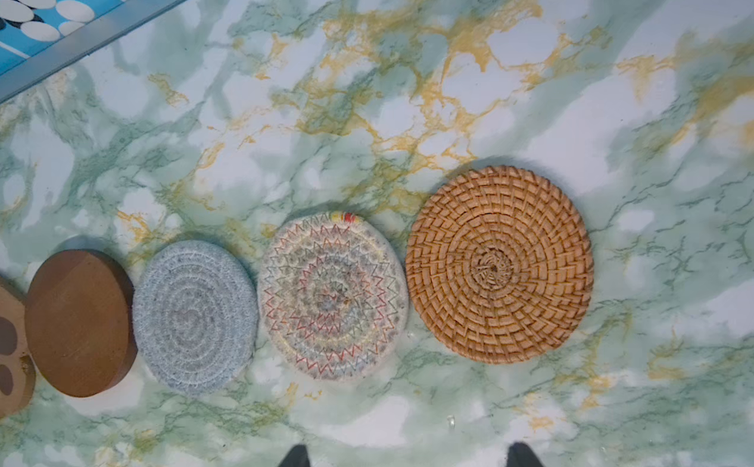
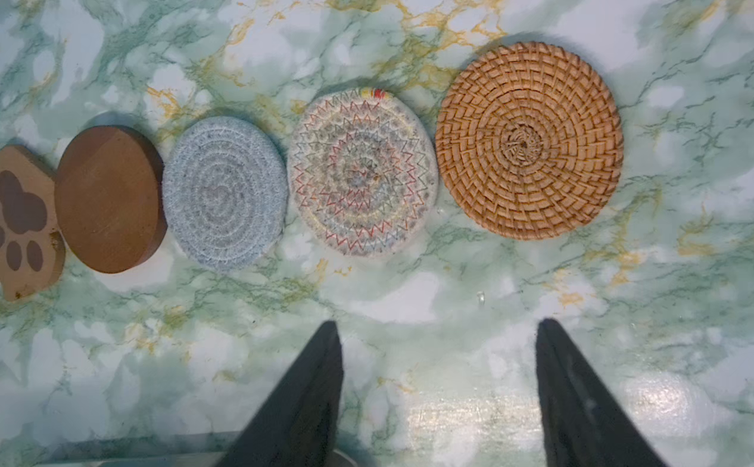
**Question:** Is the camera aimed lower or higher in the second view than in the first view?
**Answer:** Lower

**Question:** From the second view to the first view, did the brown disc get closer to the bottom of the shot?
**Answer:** Yes

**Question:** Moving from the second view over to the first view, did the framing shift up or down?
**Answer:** Up

